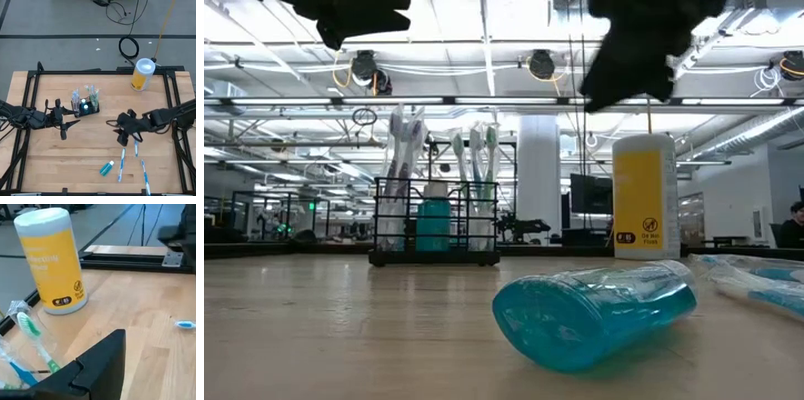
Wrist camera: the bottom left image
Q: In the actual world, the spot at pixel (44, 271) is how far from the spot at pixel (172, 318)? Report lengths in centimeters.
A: 27.7
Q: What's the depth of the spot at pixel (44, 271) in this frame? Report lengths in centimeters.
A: 52.2
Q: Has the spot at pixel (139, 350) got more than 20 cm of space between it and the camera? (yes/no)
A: Yes
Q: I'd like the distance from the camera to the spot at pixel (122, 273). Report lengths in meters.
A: 0.698
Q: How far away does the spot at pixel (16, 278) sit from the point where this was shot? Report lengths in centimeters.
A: 279.8
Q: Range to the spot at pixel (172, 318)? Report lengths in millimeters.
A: 500
